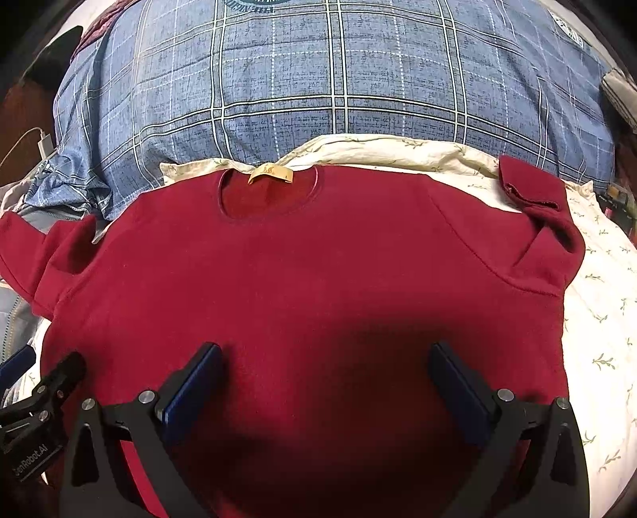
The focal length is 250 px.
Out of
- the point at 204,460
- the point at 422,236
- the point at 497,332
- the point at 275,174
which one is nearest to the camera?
the point at 204,460

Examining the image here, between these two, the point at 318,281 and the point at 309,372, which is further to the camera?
the point at 318,281

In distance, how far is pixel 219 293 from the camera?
0.456 feet

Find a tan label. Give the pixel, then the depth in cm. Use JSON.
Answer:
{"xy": [272, 172], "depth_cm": 23.2}

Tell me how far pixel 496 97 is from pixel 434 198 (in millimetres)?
226

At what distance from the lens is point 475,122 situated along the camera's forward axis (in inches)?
9.07

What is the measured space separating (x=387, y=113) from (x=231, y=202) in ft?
0.684

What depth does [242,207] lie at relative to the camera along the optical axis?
0.208 metres

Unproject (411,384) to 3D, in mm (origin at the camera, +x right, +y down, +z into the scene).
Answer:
(40, 50, 95)

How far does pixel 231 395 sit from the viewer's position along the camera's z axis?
3.83 inches

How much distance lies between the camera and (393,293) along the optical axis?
128mm

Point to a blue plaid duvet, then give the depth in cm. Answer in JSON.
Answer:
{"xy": [339, 88], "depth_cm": 23.2}

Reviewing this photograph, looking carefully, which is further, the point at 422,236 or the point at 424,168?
the point at 424,168

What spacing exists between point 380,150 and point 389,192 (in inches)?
3.46

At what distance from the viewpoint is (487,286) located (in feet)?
0.392

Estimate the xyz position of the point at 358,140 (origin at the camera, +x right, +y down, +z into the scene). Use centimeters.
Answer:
(4.3, -15.0, 25.2)

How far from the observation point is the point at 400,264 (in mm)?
141

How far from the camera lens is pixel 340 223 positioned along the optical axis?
17.7 cm

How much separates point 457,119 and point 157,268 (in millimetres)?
362
